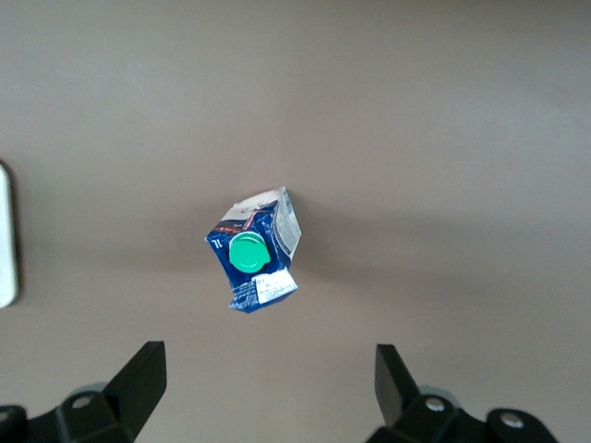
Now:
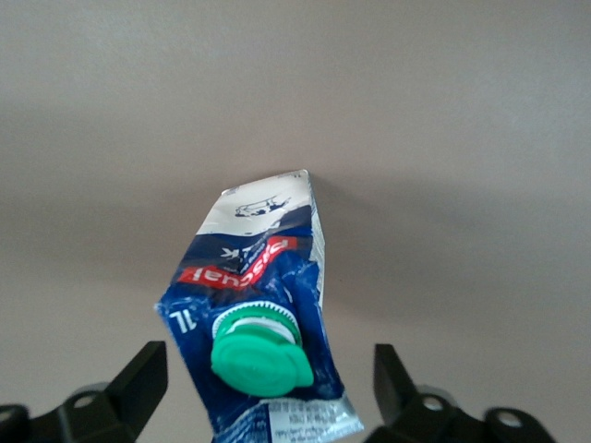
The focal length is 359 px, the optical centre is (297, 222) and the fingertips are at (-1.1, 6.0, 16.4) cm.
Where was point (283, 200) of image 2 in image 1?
[267, 201]
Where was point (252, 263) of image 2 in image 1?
[246, 224]
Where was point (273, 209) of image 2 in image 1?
[260, 206]
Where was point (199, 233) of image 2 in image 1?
[222, 220]
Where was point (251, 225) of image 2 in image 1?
[247, 212]
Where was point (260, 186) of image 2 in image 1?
[255, 198]
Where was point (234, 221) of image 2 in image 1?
[240, 214]
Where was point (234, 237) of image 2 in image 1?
[239, 220]
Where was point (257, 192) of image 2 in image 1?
[253, 201]
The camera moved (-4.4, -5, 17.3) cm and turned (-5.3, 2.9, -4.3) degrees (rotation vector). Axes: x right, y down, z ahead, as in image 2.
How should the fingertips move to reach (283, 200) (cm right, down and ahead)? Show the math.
Match in image 1: (267, 201)
Lens distortion: small
Corrected for the turn = (267, 201) rotated by (5.3, -2.9, 4.3) degrees = (251, 164)
Shift in y = 164 - 200 = -36 px
Pixels from centre = 164 - 222 = -58 px
Depth = (focal length * move down - pixels from centre * move ahead) / shift = (359 * (-5) - (-58) * 17.3) / (-36) = (-1795 - (-1003.4)) / (-36) = -791.6 / (-36) = 22.0 cm
Right of the camera = (x - centre x) * depth / focal length = (283 - 297) * 22.0 / 359 = -0.9 cm
Down from the camera = (y - centre y) * depth / focal length = (200 - 222) * 22.0 / 359 = -1.3 cm
From the fingertips = (right, down, depth) - fingertips = (-0.9, -1.3, 22.0) - (-1.1, 6.0, 16.4) = (0.2, -7.3, 5.6) cm
Between the fingers? no
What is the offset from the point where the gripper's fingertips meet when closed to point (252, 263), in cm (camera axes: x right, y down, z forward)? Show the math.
Match in image 1: (246, 224)
Lens distortion: small
Corrected for the turn = (246, 224) rotated by (5.3, -2.9, 4.3) degrees = (228, 186)
Shift in y = 186 - 263 = -77 px
Pixels from centre = 186 - 222 = -36 px
Depth = (focal length * move down - pixels from centre * move ahead) / shift = (359 * (-5) - (-36) * 17.3) / (-77) = (-1795 - (-622.8)) / (-77) = -1172.2 / (-77) = 15.2 cm
Right of the camera = (x - centre x) * depth / focal length = (252 - 297) * 15.2 / 359 = -1.9 cm
Down from the camera = (y - centre y) * depth / focal length = (263 - 222) * 15.2 / 359 = 1.7 cm
From the fingertips = (right, down, depth) - fingertips = (-1.9, 1.7, 15.2) - (-1.1, 6.0, 16.4) = (-0.8, -4.3, -1.2) cm
Between the fingers? no
